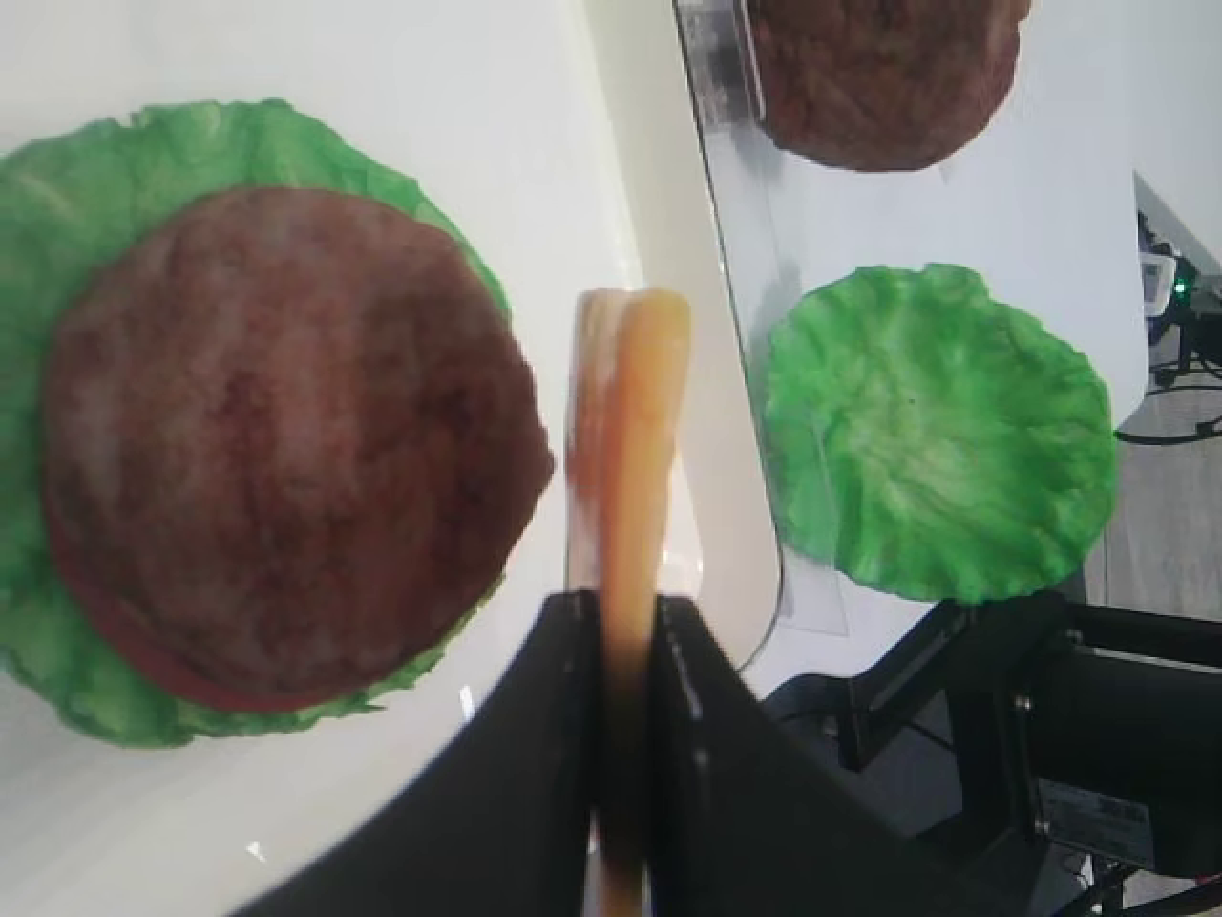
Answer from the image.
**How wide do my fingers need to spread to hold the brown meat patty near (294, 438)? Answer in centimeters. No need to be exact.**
Measured across, the brown meat patty near (294, 438) comes to 9 cm.

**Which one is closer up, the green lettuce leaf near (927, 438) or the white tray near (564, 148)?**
Checking the green lettuce leaf near (927, 438) against the white tray near (564, 148), the one with less depth is the white tray.

